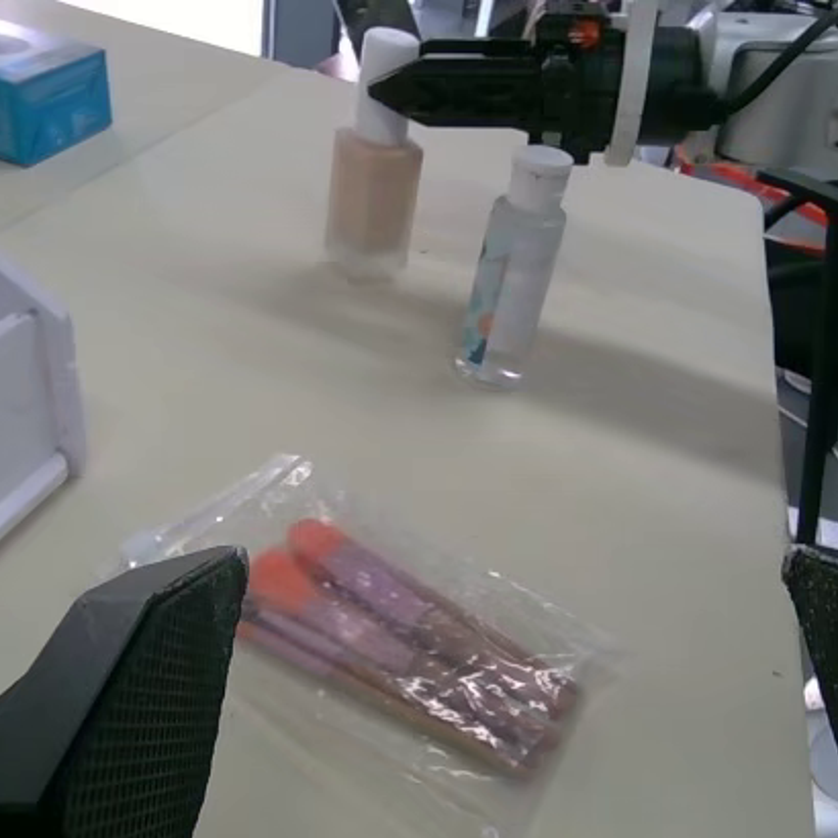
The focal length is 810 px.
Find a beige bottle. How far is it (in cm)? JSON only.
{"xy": [370, 193], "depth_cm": 38.8}
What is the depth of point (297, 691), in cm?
23.3
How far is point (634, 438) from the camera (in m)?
0.357
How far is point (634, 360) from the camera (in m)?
0.405
